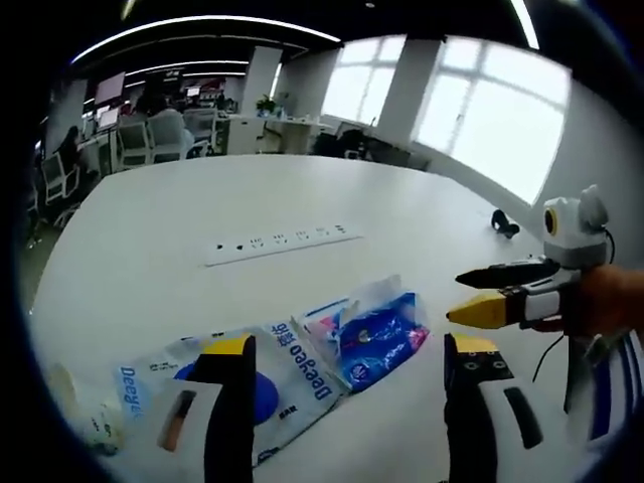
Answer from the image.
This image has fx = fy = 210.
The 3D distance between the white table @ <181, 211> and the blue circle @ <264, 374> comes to 361 mm.
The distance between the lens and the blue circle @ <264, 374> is 160 mm.
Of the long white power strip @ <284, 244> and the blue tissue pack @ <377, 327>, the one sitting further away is the long white power strip.
